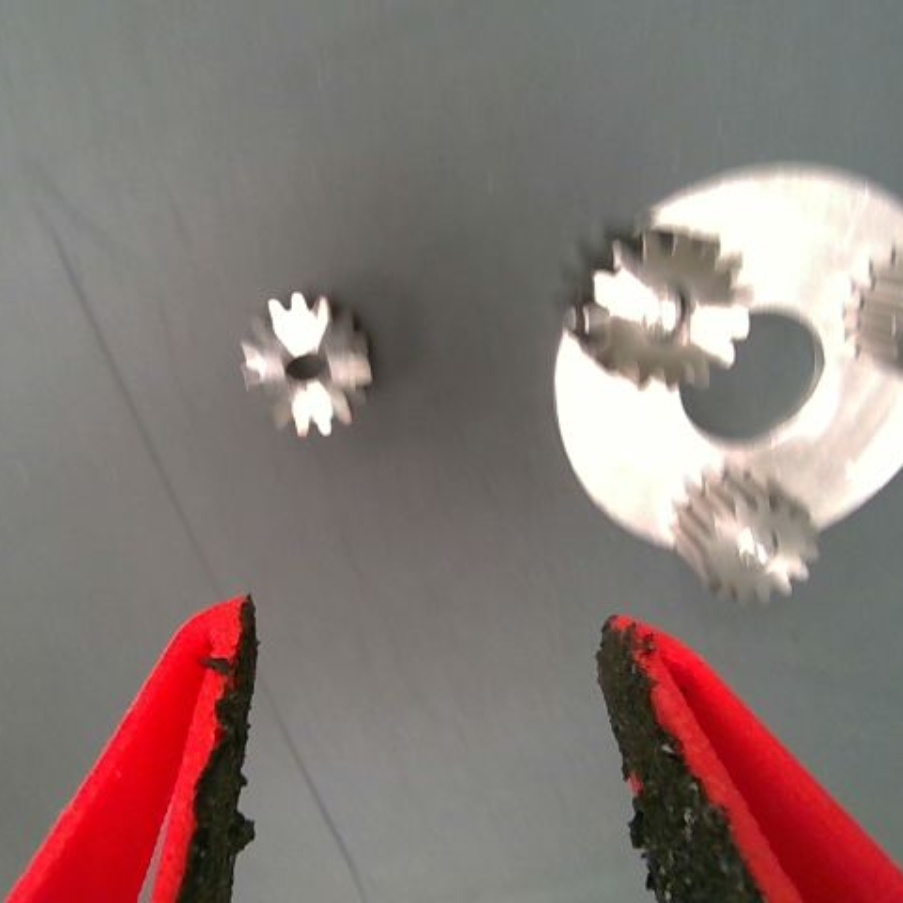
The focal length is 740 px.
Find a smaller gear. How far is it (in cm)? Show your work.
Location: (303, 356)
Opposite edges: (252, 335), (364, 396)
Span in pixels = sqrt((364 - 252)**2 + (396 - 335)**2) = 128 px
True span ~ 4.4 cm
Depth = focal length * true span / span in pixels = 740 * 4.4 / 128 = 25.4 cm
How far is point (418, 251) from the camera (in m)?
0.255
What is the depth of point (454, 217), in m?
0.250
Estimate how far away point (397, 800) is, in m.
0.355
